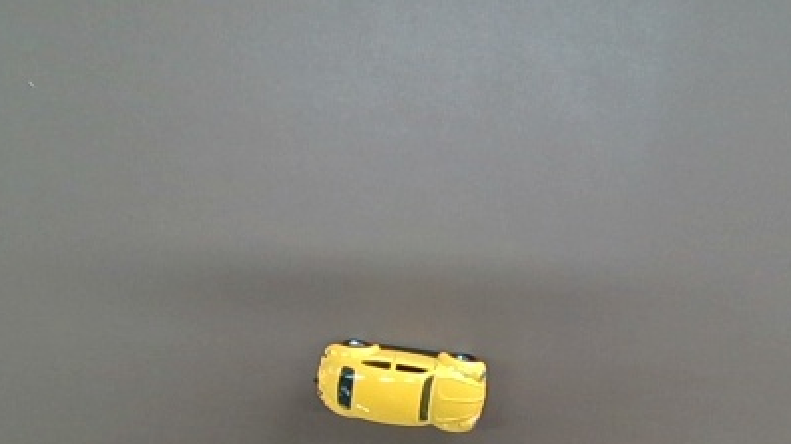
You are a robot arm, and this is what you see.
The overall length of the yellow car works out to 10.4 centimetres.
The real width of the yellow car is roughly 4.5 centimetres.
